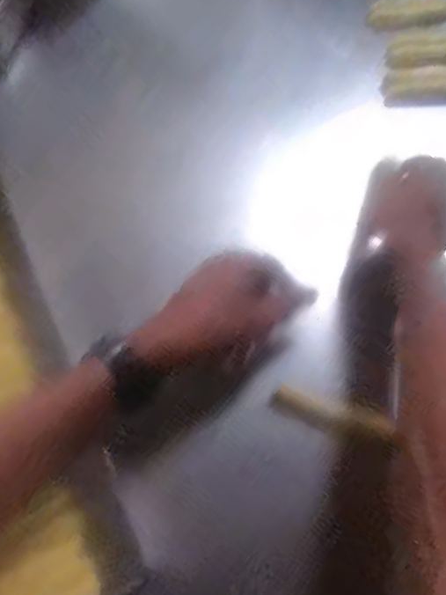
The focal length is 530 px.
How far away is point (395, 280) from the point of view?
0.405 m

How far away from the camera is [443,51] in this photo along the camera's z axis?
61.4cm

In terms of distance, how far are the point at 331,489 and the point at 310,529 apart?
3.2 cm

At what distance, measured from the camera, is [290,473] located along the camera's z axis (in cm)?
41.1

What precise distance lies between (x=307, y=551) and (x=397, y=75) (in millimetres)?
507

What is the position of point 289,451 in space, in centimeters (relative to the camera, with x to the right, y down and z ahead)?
(5.3, 12.1, 41.6)

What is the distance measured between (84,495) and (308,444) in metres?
0.170

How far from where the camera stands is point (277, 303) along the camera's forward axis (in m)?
0.451

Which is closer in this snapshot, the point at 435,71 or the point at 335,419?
the point at 335,419

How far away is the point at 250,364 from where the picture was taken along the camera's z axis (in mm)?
472

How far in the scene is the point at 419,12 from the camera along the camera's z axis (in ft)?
2.041

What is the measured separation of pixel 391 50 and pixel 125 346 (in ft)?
1.602

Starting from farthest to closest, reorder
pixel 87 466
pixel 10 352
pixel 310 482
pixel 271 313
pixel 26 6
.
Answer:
pixel 26 6
pixel 10 352
pixel 271 313
pixel 310 482
pixel 87 466

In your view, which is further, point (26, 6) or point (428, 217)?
point (26, 6)

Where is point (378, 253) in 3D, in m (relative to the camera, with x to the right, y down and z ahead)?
(0.125, -0.036, 0.425)

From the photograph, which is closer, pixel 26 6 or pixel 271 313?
pixel 271 313

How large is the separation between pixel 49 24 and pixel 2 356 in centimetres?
38.0

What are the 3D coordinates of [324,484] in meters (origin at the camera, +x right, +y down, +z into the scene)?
(0.077, 0.142, 0.401)

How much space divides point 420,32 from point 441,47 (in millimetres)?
33

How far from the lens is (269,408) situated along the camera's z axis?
1.418 ft

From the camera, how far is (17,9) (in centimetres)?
57.9

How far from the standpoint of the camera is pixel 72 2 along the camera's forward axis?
2.019ft

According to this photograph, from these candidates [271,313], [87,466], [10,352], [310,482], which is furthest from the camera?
[10,352]
